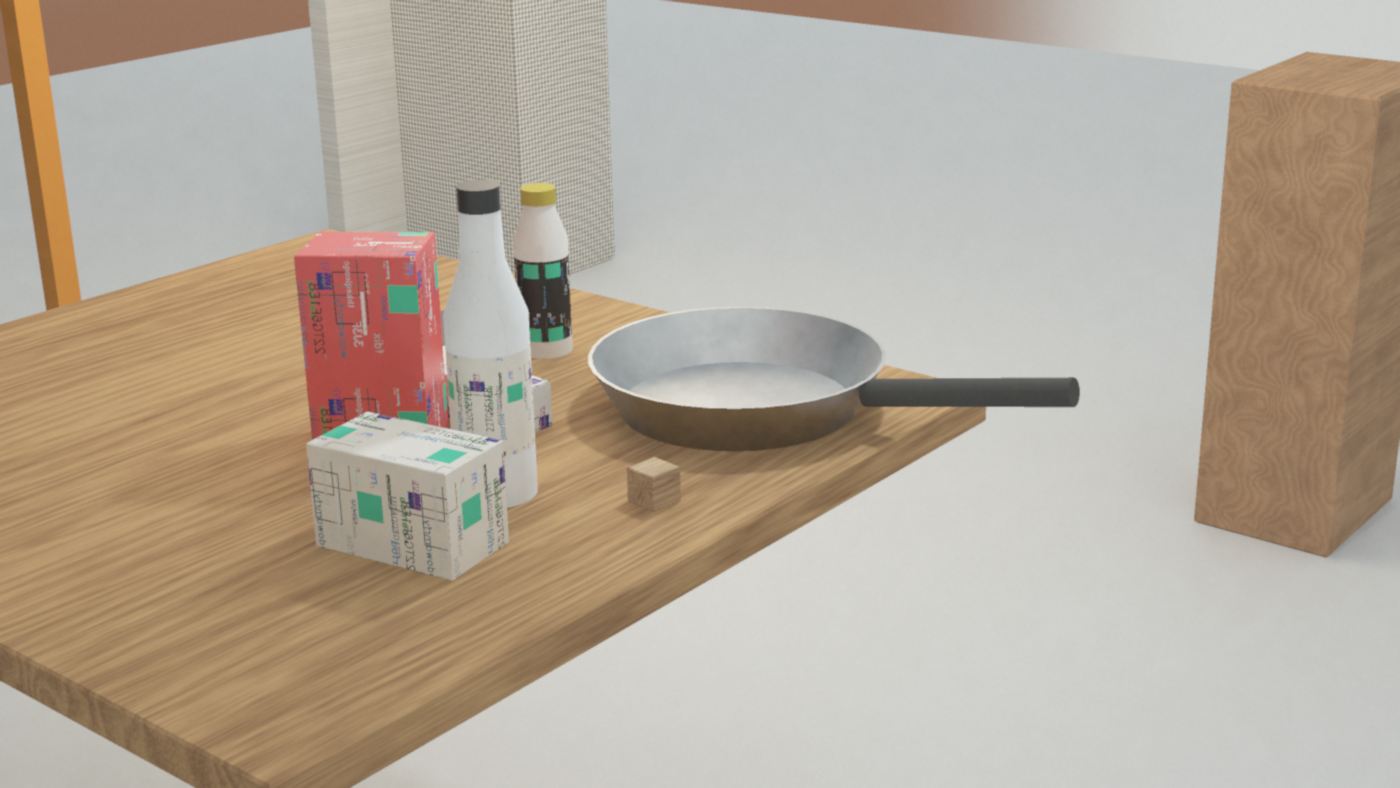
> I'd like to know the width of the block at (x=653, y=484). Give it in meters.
Approximately 0.04 m
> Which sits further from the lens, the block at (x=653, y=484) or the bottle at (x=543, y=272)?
The bottle
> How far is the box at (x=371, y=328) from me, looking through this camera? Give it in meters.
Approximately 1.39 m
